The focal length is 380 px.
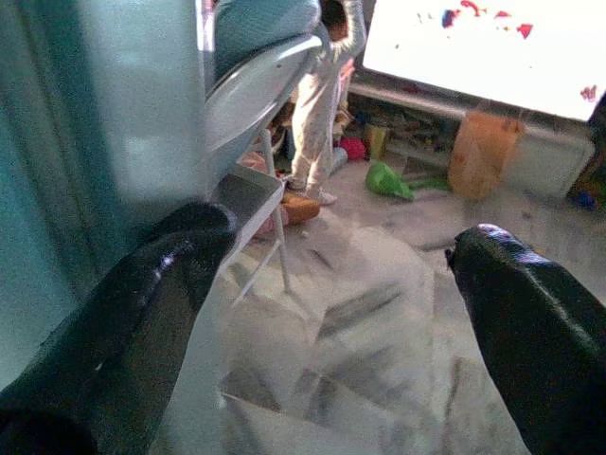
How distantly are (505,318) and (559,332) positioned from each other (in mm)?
13

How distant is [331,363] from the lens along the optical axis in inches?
39.48

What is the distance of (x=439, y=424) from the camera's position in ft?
2.997

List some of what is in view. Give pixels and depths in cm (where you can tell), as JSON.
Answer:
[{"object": "person", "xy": [318, 105], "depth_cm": 140.8}, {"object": "chair", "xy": [256, 122]}]

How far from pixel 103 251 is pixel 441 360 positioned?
1.115 meters

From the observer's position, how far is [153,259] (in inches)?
2.76

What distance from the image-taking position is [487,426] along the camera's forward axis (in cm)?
92.3

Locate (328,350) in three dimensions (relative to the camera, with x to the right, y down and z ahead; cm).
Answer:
(7.0, 33.9, 103.2)

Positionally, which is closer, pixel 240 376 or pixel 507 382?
pixel 507 382

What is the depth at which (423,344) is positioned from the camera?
108.4 centimetres

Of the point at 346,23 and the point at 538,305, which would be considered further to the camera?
the point at 346,23

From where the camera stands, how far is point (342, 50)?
1312 millimetres

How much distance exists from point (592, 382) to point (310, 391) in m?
0.954

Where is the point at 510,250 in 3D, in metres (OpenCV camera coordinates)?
(0.044, 0.006, 0.080)

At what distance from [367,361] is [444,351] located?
0.231 metres

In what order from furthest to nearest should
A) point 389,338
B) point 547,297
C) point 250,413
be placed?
point 389,338, point 250,413, point 547,297

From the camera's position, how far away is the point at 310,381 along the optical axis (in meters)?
0.959

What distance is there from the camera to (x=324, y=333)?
107.5 cm
